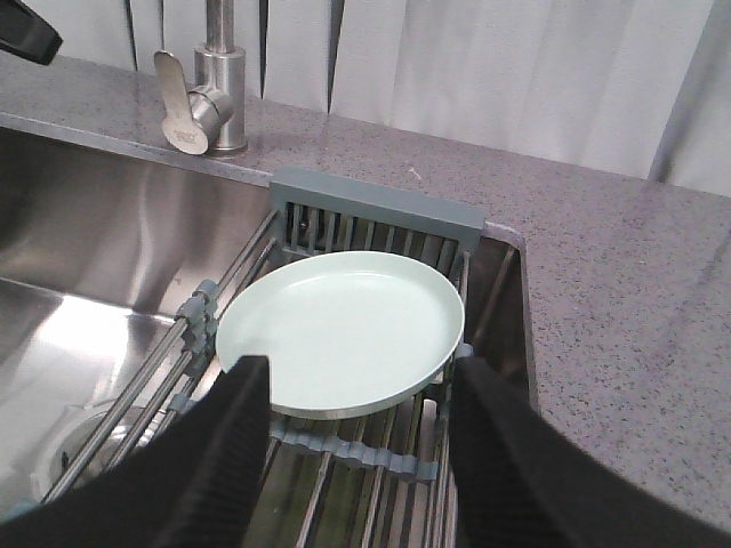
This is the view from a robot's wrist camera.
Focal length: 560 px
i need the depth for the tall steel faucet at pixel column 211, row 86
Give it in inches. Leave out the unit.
19.7
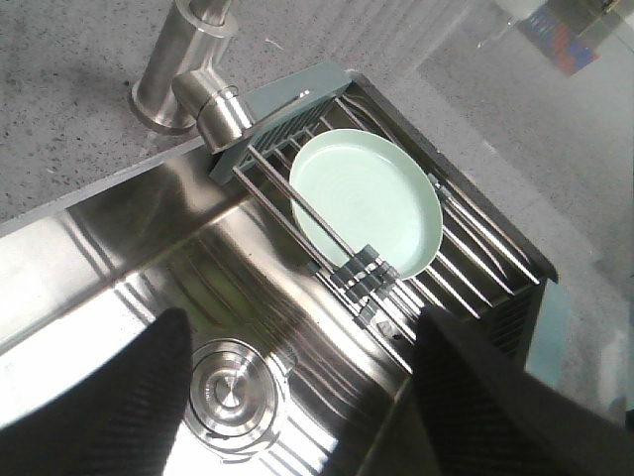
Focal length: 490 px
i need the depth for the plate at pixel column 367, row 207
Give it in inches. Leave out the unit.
21.6
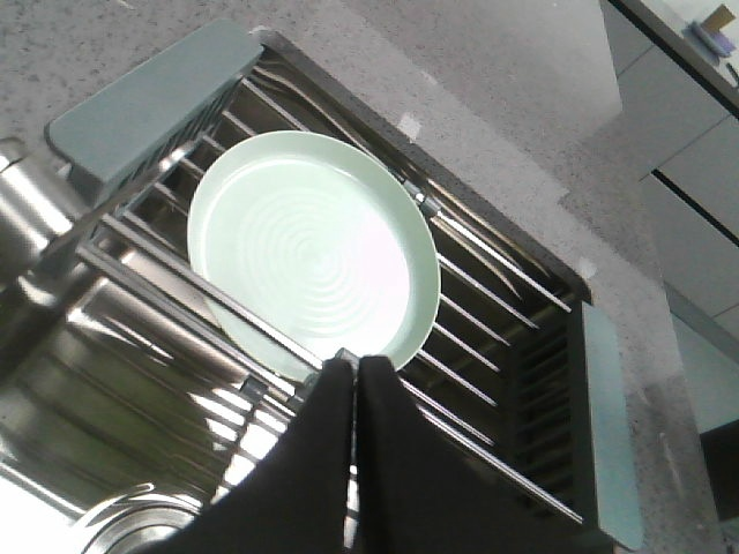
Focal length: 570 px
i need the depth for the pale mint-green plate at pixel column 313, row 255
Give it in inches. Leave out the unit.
15.8
